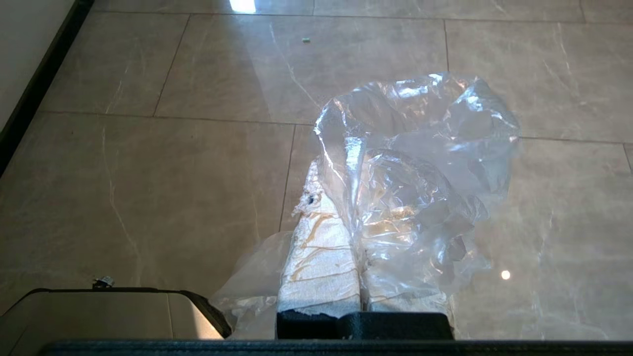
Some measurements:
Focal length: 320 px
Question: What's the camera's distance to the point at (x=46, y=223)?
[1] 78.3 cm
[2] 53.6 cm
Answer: 1

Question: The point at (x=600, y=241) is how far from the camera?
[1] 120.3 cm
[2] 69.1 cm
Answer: 2

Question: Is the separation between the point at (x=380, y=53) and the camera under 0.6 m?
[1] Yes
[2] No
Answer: 2

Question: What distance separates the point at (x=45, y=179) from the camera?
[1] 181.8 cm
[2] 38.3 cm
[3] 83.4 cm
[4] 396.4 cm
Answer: 3

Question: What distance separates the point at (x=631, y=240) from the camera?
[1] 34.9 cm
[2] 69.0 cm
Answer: 2

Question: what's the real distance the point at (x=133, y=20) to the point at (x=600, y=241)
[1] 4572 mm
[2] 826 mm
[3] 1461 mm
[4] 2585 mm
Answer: 3

